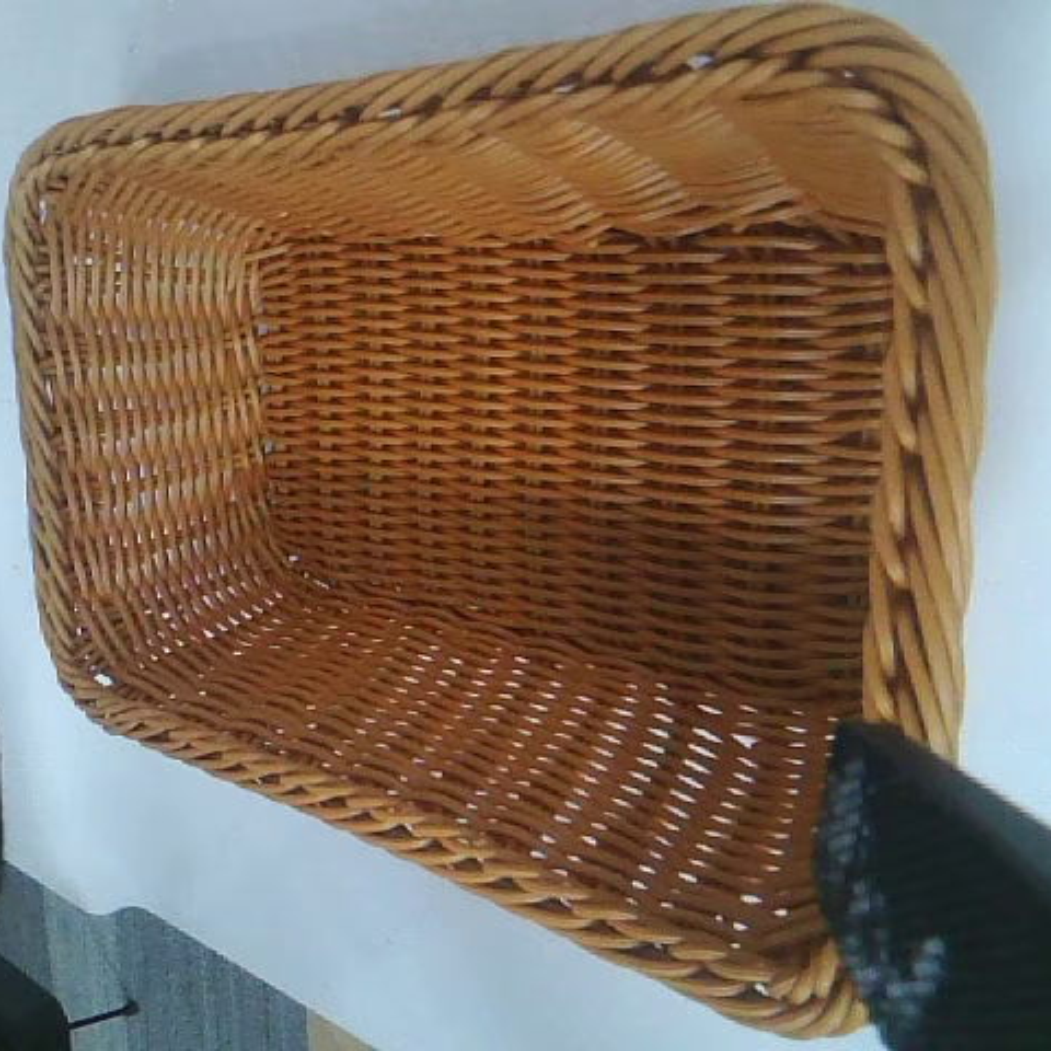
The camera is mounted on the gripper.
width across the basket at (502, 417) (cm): 18.6
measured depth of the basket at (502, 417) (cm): 33.4
